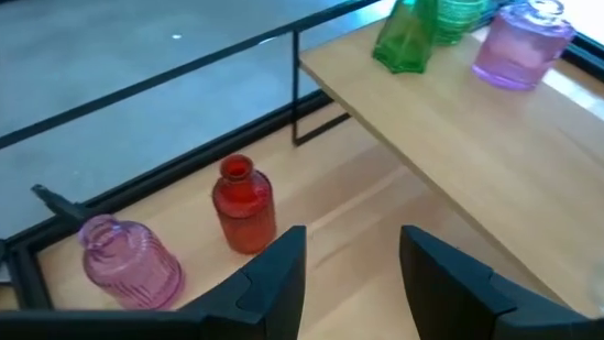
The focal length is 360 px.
I want to know how far the spot at pixel column 308, row 51 is from the spot at pixel column 379, row 99.
A) 7 cm
B) 14 cm
C) 10 cm
C
Would you say the spot at pixel column 245, row 78 is behind the spot at pixel column 230, row 8, depth-wise, from the camera's view?
A) No
B) Yes
A
What's the z-distance of the spot at pixel column 166, row 48 from the camera?
A) 196 cm
B) 121 cm
C) 517 cm
D) 319 cm
A
Say the depth of the spot at pixel column 592, row 209.
A) 50 cm
B) 27 cm
C) 90 cm
B
What's the range from the camera to the spot at pixel column 19, row 109?
A) 71 cm
B) 109 cm
C) 169 cm
D) 260 cm
C
From the spot at pixel column 245, row 78, how far is the spot at pixel column 19, row 109?
A) 214 cm
B) 440 cm
C) 51 cm
D) 104 cm
D
What's the range from the camera to the spot at pixel column 379, row 99?
A) 24 cm
B) 49 cm
C) 70 cm
D) 34 cm
D
